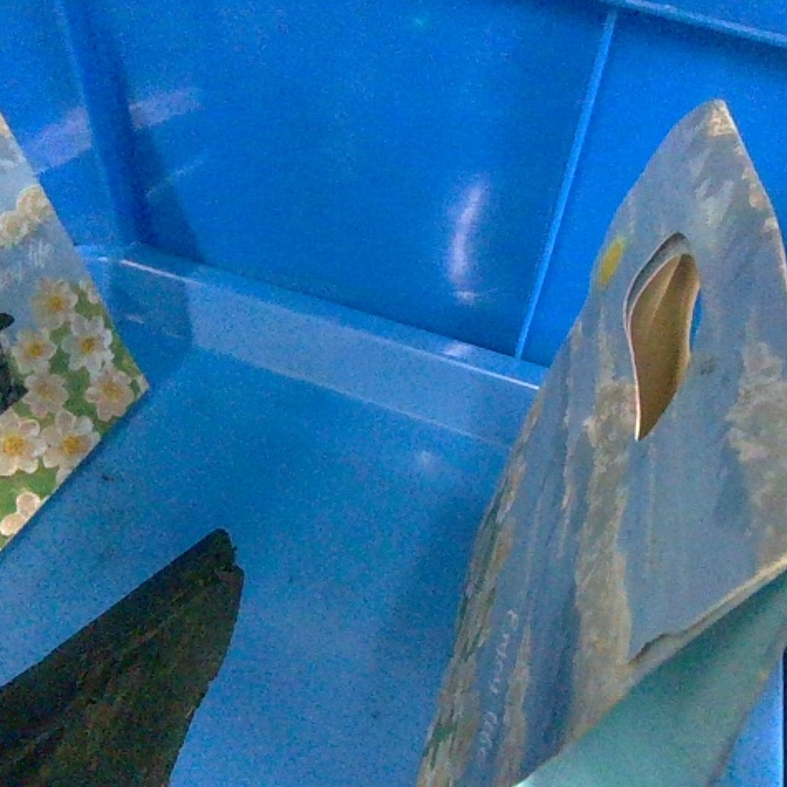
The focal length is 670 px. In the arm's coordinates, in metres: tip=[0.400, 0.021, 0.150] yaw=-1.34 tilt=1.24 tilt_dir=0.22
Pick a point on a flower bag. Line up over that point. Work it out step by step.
Flower bag: pixel (658, 491)
Where the gripper would land: (493, 652)
Gap right in the picture ≈ 0.017 m
Gap up in the picture ≈ -0.001 m
Picture right, in the arm's axes = (cos(yaw), sin(yaw)) = (cos(-1.34), sin(-1.34)) = (0.229, -0.973)
Picture up, in the arm's axes = (-sin(yaw), cos(yaw)) = (0.973, 0.229)
Move = gap right * picture right + gap up * picture up = 0.017 * (0.229, -0.973) + (-0.001) * (0.973, 0.229) = (0.003, -0.017) m
Goal = tip + move = (0.400, 0.021) + (0.003, -0.017) = (0.403, 0.004) m
Length of the move = sqrt(0.003^2 + (-0.017)^2) = 0.017 m
Lined up to begin with (within 0.02 m)? 0.017 < 0.02, so yes
